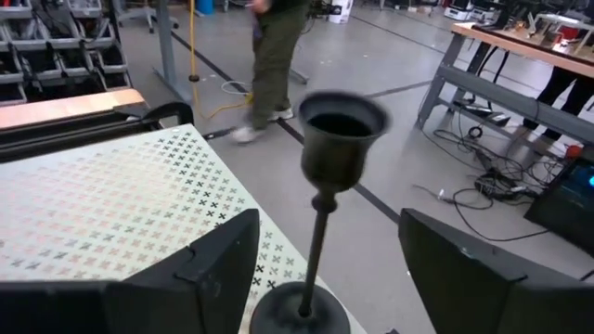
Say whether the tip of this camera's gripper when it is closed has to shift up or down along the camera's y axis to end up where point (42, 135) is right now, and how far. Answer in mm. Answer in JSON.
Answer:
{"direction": "up", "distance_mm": 75}

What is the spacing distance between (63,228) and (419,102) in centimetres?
317.1

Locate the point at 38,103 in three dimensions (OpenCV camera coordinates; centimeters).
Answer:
(-50.8, -12.8, 58.1)

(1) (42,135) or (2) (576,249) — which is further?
(2) (576,249)

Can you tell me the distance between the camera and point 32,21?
1.533 m

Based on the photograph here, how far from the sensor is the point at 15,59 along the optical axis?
61.56 inches

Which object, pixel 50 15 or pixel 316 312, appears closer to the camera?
pixel 316 312

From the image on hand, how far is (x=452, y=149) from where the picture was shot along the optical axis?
2.375 meters

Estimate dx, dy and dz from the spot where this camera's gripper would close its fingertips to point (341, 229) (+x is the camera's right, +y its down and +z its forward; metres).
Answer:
(0.220, 0.308, 1.504)

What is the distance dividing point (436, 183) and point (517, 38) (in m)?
1.028

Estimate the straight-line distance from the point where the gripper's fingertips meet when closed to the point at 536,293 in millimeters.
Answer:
65

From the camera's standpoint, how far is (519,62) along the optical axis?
3752mm

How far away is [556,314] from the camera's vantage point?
4.8 centimetres

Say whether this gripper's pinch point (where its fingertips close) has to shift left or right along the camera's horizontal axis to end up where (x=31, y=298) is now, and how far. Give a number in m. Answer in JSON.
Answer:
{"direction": "left", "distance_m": 0.042}

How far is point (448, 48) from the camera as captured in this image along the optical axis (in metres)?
2.198

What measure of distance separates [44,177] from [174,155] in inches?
4.56

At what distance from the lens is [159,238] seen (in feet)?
0.801

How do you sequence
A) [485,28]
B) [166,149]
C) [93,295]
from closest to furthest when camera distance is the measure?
1. [93,295]
2. [166,149]
3. [485,28]

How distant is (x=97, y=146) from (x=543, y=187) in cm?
251.3

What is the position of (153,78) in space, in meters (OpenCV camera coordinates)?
(-1.187, -0.743, 2.449)

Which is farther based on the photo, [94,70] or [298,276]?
[94,70]

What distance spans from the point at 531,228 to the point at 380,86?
190.6 centimetres

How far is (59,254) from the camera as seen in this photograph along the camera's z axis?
221mm

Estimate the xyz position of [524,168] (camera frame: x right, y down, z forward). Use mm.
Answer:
(1685, -4, 2209)

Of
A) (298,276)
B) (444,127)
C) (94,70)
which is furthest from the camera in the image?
(444,127)

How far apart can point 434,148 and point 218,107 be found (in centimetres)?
171.6

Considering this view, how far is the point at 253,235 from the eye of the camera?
96 mm
